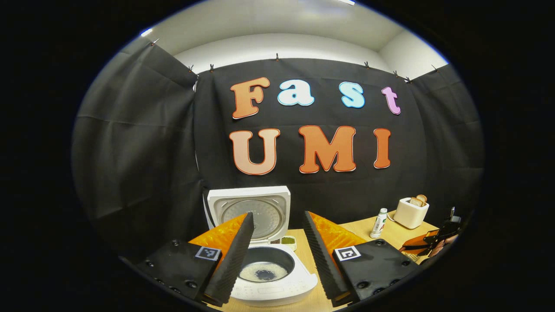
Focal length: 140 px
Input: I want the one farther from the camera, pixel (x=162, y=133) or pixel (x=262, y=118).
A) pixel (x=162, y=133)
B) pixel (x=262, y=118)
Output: B
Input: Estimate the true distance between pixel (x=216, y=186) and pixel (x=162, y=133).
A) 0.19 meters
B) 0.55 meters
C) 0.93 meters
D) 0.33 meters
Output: B
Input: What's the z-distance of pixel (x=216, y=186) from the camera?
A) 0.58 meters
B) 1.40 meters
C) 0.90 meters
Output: C
